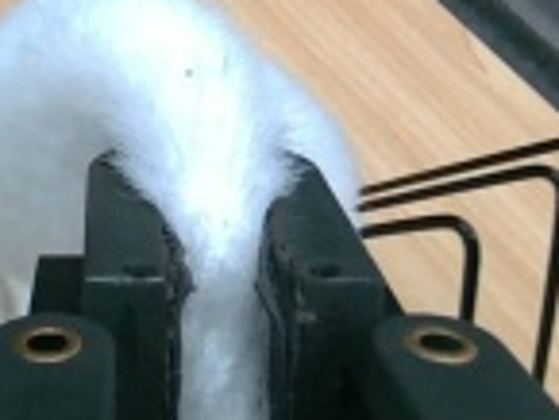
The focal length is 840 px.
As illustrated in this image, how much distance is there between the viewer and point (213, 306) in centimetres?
9.1

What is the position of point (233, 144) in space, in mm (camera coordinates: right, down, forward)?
(-6, -9, 109)

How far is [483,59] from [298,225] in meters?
0.438

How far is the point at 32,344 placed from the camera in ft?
0.231

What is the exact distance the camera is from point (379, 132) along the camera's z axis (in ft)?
1.480

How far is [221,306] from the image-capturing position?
9.1cm

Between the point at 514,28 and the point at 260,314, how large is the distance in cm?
150.7

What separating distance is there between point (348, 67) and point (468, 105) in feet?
0.222

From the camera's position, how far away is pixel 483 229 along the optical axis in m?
0.433

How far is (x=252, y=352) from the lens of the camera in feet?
0.293

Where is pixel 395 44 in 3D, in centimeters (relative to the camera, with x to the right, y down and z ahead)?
(6.4, -9.5, 49.4)

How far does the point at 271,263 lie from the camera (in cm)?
9.0

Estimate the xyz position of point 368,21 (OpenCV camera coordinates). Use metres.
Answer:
(0.050, -0.111, 0.500)

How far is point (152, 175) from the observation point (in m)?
0.105

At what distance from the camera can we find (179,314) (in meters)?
0.090
